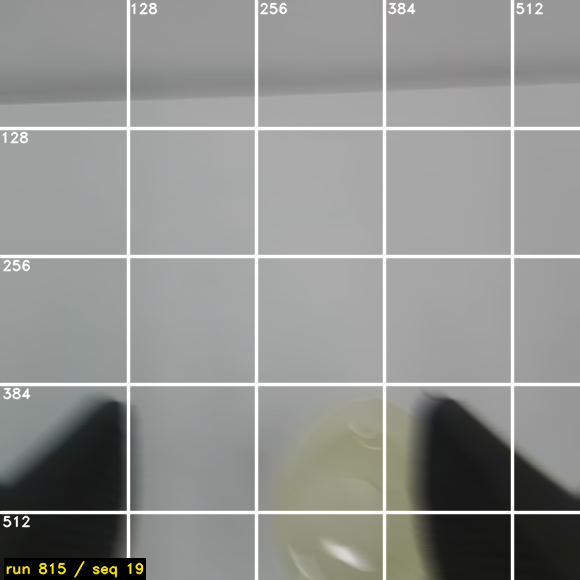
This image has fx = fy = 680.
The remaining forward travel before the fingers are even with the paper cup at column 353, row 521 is 15.6cm.
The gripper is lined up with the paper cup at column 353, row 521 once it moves 4.0cm right and 15.3cm down.
